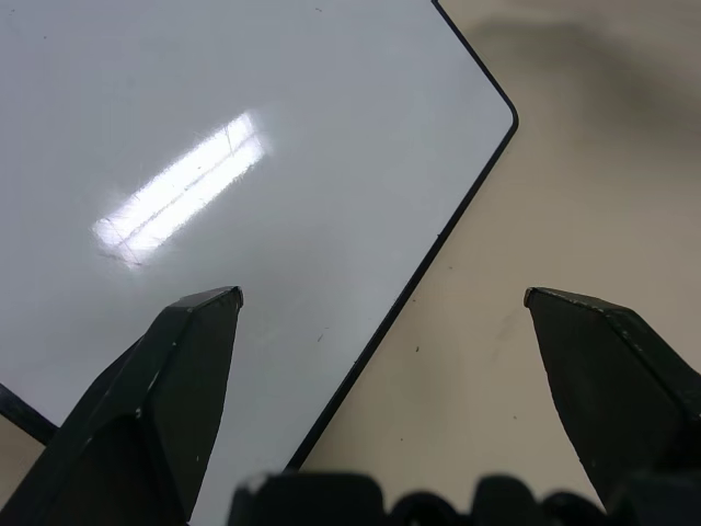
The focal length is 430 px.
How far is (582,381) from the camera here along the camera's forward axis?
80mm

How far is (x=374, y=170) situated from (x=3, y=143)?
0.136m

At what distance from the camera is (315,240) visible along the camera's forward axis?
175 millimetres

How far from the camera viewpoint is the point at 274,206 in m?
0.168

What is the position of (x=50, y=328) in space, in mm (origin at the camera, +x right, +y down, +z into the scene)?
(-85, 18, 121)

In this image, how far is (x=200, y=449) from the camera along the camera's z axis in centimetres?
7.4

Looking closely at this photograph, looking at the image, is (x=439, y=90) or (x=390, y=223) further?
(x=439, y=90)

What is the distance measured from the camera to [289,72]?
0.610 feet

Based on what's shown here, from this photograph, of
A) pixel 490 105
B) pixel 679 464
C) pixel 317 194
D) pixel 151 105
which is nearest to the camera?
pixel 679 464

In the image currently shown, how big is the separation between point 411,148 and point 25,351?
6.95 inches

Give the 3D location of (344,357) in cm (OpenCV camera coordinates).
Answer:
(-0.2, 3.7, 17.1)

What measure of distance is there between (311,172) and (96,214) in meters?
0.082

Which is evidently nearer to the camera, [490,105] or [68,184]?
[68,184]

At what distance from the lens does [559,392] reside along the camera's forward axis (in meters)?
0.089

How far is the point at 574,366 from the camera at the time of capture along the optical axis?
83 mm

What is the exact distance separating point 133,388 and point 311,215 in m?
0.123

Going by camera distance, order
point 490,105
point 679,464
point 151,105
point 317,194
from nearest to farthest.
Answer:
point 679,464
point 151,105
point 317,194
point 490,105

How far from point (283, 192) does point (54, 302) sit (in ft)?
0.283

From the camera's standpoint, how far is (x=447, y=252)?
214 millimetres

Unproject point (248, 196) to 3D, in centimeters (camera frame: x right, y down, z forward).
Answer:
(-3.9, -2.6, 16.3)

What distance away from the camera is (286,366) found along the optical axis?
15.7cm

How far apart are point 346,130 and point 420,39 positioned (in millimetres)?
87

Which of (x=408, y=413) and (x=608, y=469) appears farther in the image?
(x=408, y=413)
